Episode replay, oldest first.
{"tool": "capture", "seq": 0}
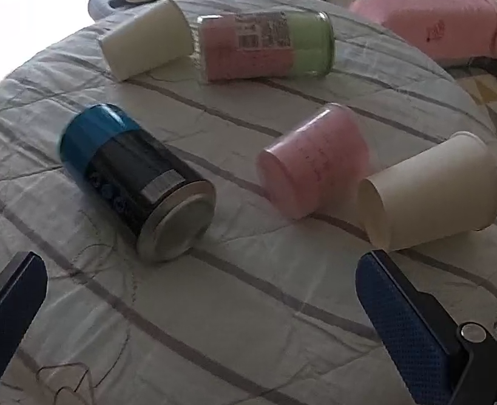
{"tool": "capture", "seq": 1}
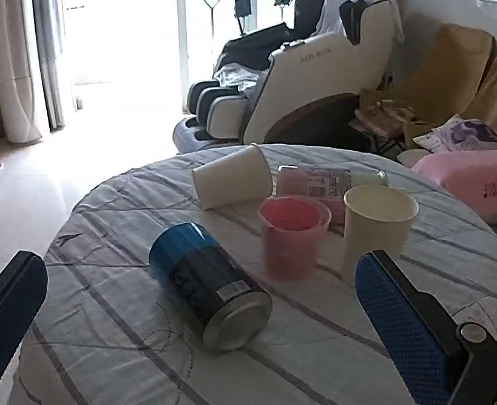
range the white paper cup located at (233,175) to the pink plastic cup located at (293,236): 6 inches
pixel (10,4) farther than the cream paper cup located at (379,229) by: 61 inches
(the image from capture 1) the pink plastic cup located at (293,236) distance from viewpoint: 13 inches
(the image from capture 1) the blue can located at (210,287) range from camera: 11 inches
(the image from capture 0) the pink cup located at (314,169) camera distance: 9 inches
